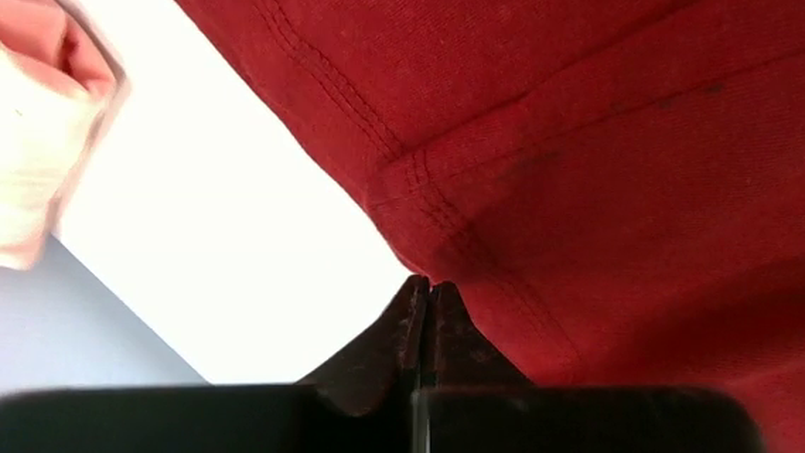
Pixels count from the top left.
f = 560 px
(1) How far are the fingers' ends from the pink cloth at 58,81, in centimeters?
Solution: 13.5
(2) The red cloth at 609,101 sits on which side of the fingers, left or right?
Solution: right
